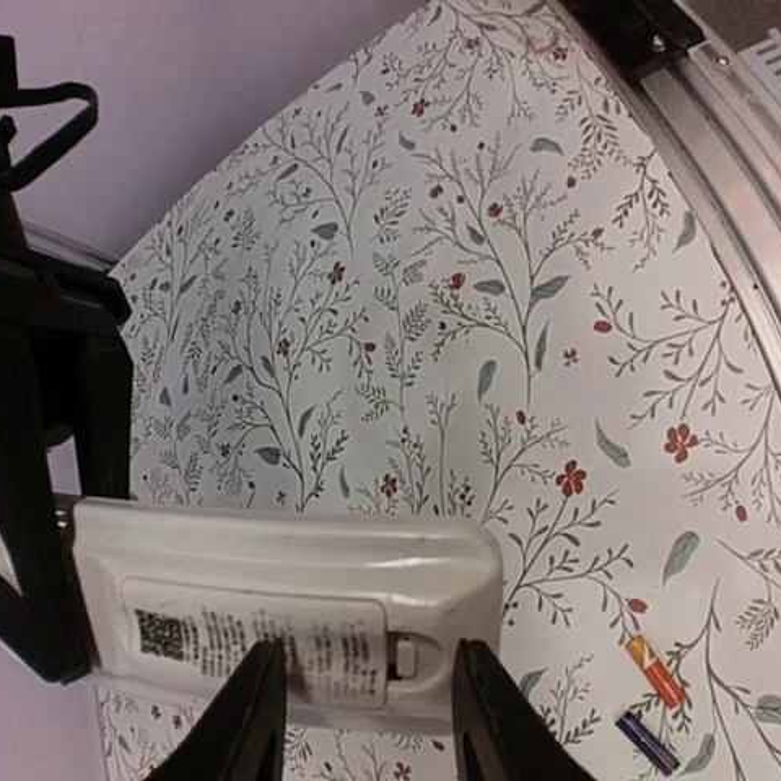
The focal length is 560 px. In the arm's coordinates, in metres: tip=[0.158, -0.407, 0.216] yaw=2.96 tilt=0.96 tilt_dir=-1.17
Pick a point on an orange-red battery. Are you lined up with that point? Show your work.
Orange-red battery: at (638, 646)
Where the gripper would land if it went straight down: (376, 668)
Offset right in the picture: about 0.009 m
Offset up in the picture: about -0.031 m (measured parallel to the ground, though from here the point appears above the landing spot)
Picture right, in the arm's axes = (cos(yaw), sin(yaw)) = (cos(2.96), sin(2.96)) = (-0.984, 0.181)
Picture up, in the arm's axes = (-sin(yaw), cos(yaw)) = (-0.181, -0.984)
Move = offset right * picture right + offset up * picture up = 0.009 * (-0.984, 0.181) + (-0.031) * (-0.181, -0.984) = (-0.003, 0.032) m
Target = tip + move = (0.158, -0.407) + (-0.003, 0.032) = (0.155, -0.375) m
Length of the move = sqrt((-0.003)^2 + 0.032^2) = 0.032 m
Lined up (within 0.02 m)? 0.032 >= 0.02, so no
